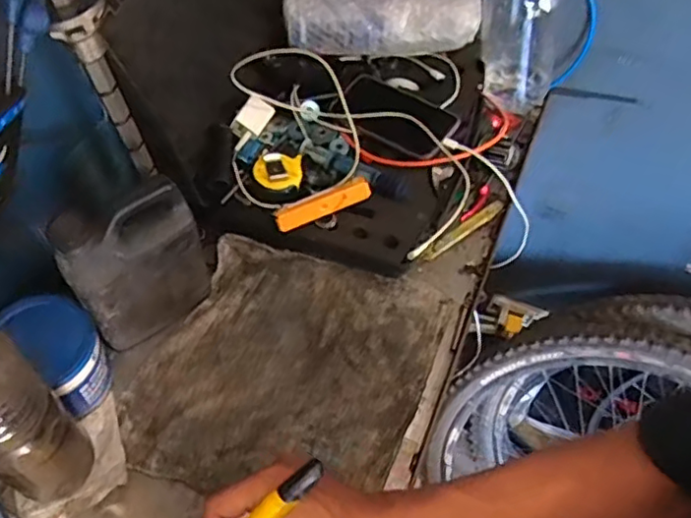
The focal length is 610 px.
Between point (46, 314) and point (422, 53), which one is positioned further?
point (422, 53)

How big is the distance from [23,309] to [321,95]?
1.441 feet

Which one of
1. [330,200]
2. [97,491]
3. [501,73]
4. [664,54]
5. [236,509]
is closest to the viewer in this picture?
[236,509]

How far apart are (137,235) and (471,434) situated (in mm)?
894

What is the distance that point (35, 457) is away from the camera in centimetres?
47.4

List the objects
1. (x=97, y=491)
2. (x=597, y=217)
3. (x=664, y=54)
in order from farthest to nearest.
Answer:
1. (x=597, y=217)
2. (x=664, y=54)
3. (x=97, y=491)

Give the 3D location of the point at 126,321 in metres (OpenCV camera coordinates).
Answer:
(-0.222, 0.064, 0.601)

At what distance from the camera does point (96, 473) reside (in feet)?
1.89

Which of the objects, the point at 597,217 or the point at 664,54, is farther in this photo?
the point at 597,217

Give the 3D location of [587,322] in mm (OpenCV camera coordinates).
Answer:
(411, 110, 1054)

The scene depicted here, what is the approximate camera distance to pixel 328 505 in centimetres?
39.7

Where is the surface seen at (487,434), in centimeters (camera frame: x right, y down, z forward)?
(28.3, 35.3, 121.8)

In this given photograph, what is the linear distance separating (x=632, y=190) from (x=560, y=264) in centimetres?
22.0

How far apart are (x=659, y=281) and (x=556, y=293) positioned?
186 millimetres

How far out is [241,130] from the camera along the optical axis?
0.74m

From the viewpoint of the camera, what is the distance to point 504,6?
73.1cm

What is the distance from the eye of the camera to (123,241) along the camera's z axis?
21.67 inches

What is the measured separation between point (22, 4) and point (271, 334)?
38.7cm

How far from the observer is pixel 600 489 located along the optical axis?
402mm

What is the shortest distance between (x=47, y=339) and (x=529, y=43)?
65.6cm

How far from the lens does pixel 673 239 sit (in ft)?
3.27

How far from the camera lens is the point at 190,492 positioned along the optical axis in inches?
22.60

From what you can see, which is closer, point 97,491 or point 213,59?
point 97,491
